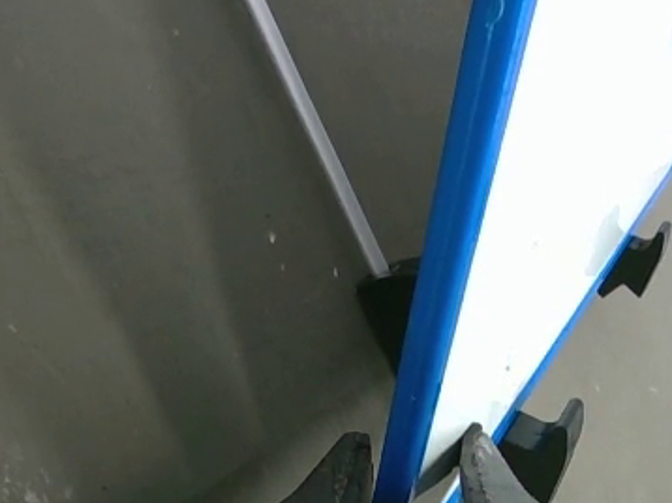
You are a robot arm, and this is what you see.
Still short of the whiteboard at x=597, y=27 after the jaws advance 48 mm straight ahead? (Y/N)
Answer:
N
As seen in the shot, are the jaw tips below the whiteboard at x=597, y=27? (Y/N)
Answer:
Y.
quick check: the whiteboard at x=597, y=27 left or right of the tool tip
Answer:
My answer: right.
